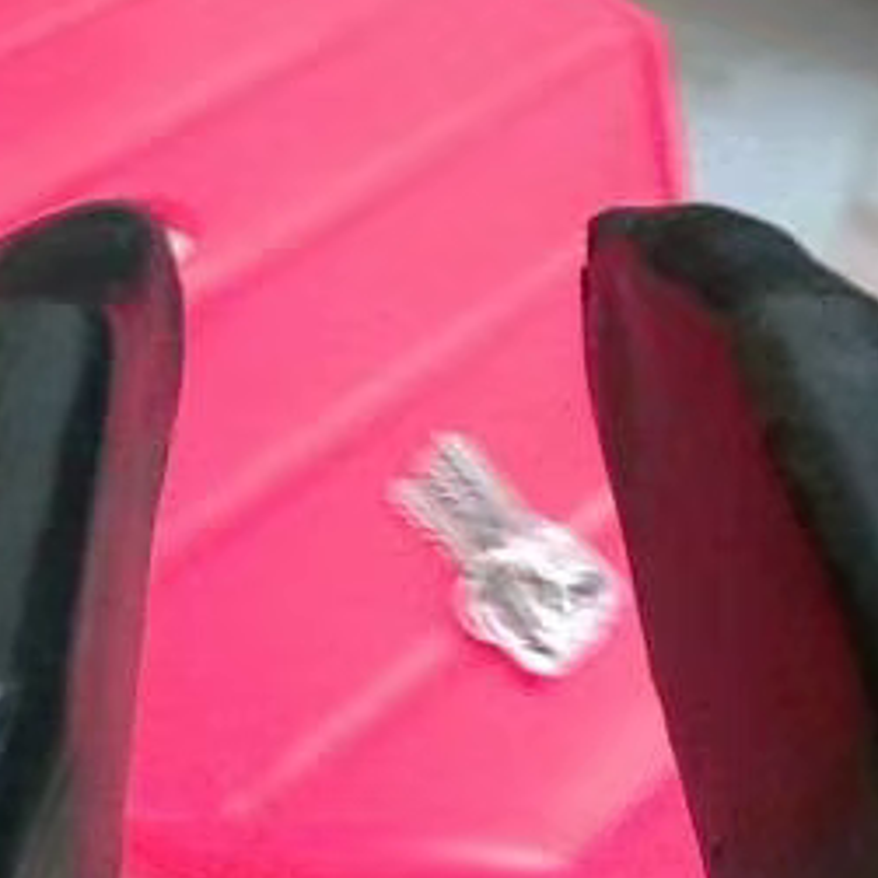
- The keys @ <501, 557> — real length?
- about 42mm
- What depth would a depth sensor at the camera report for the keys @ <501, 557>?
- about 234mm
